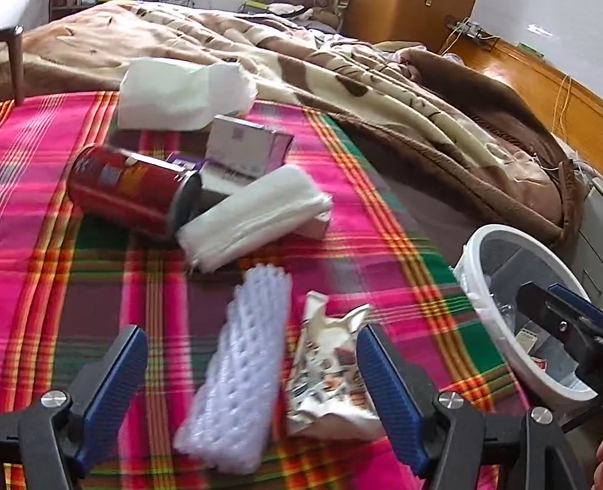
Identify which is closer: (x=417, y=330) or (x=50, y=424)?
(x=50, y=424)

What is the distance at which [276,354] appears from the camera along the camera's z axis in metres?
0.159

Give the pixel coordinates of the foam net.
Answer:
[236, 374]

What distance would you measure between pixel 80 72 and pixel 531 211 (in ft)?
3.206

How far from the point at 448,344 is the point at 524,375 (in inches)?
3.47

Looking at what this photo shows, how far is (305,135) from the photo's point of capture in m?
0.396

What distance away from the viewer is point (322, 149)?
1.248 feet

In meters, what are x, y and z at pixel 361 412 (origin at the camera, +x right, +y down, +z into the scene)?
(0.030, 0.076, 0.145)

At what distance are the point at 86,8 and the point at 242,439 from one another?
248.6cm

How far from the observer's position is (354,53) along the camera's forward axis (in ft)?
3.234

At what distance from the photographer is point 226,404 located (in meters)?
0.131

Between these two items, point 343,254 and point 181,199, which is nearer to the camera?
point 181,199

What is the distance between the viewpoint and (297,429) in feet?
0.478

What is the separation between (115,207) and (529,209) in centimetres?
82.4

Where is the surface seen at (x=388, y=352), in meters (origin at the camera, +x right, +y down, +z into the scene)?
(0.027, 0.033, 0.100)

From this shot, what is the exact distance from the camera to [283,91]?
1.943 feet

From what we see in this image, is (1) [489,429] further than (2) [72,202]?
No

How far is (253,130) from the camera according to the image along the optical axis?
24.4cm
